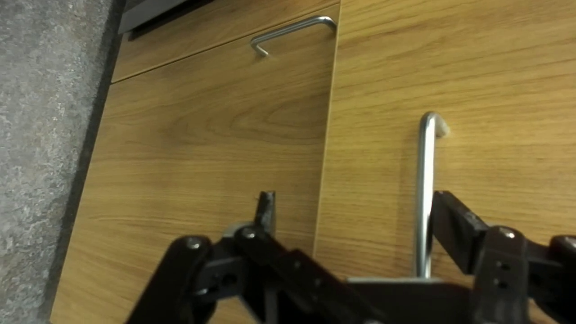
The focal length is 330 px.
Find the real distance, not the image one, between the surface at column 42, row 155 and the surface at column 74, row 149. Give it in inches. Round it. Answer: 2
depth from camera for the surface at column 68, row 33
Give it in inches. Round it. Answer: 27
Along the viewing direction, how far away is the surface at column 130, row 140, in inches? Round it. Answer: 21
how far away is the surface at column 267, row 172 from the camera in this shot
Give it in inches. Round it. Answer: 13
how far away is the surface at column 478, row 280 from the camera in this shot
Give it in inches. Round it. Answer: 3
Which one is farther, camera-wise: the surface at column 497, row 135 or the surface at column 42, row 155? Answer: surface at column 42, row 155
